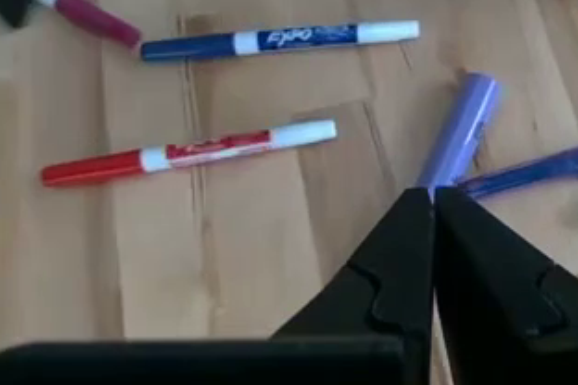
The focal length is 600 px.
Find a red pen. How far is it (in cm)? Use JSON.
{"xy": [188, 156], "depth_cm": 28.5}
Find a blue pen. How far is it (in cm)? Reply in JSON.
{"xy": [276, 43], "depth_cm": 29.8}
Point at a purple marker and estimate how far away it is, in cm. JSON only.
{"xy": [456, 130], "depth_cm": 27.1}
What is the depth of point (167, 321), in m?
0.264
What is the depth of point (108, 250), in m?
0.275
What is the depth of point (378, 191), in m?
0.280
